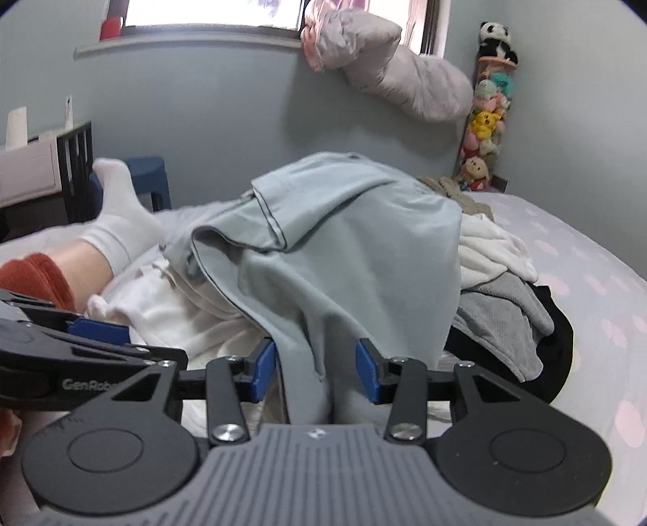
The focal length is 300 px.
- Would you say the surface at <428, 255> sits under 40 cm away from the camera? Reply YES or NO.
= YES
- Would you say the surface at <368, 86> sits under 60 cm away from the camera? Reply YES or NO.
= NO
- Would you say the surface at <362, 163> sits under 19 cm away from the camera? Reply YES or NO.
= NO
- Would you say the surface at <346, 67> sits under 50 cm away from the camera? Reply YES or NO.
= NO
